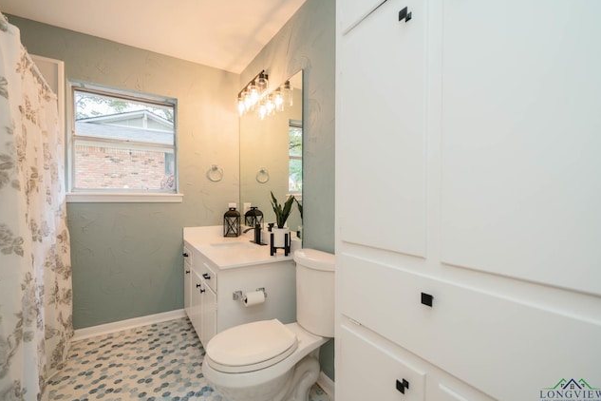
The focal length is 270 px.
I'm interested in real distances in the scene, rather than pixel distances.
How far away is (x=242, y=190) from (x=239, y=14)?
4.94ft

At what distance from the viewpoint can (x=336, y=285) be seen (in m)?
1.08

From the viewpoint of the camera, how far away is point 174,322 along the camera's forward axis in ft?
8.04

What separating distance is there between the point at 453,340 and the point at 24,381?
1.70m

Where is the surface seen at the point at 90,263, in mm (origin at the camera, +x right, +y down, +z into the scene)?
(-1758, 529, 2227)

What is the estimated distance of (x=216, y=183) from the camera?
107 inches

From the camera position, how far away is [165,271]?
2.50 meters

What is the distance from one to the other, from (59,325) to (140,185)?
3.99ft

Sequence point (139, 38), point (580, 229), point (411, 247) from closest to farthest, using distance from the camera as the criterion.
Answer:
1. point (580, 229)
2. point (411, 247)
3. point (139, 38)

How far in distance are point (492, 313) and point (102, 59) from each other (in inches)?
119

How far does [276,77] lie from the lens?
2.14 metres

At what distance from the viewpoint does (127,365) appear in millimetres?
1835

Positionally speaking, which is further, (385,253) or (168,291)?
(168,291)

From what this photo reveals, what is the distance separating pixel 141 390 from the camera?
1592 millimetres

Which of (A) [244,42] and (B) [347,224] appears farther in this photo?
(A) [244,42]

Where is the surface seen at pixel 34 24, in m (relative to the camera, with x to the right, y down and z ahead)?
(-2.02, -1.34, 2.03)

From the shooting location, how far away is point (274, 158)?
216 centimetres

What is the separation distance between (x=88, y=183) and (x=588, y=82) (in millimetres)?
2981

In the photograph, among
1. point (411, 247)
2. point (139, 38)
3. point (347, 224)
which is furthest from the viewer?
point (139, 38)

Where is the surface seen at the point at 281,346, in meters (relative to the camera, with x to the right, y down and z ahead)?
(-0.09, 0.68, 1.24)

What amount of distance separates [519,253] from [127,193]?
272 cm

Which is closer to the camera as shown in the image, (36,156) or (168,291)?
(36,156)

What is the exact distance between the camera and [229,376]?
1.13 m
